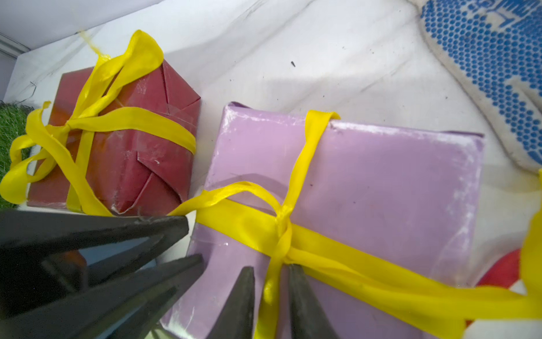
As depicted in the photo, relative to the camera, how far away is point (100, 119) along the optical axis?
16.6cm

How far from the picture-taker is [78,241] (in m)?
0.088

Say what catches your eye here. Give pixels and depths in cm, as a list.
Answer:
- red box (151, 140): 16.7 cm

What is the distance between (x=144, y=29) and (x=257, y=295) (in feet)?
1.292

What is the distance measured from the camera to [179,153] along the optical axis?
190mm

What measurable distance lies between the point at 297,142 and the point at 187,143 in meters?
0.141

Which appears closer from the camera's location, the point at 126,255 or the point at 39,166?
the point at 126,255

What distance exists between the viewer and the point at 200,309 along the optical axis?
0.107 m

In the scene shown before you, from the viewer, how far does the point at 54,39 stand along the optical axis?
0.442 meters

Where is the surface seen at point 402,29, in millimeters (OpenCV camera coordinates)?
(122, -121, 178)

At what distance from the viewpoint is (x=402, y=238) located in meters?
0.084

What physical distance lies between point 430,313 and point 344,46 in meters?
0.205

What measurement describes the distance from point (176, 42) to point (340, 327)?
1.129ft

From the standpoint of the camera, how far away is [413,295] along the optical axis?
7.6 cm

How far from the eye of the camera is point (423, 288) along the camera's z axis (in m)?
0.079

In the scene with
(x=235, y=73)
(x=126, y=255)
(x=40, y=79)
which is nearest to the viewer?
(x=126, y=255)

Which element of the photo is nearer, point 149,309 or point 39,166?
point 149,309

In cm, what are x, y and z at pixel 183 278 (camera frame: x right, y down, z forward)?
(-4.5, 5.2, 10.0)
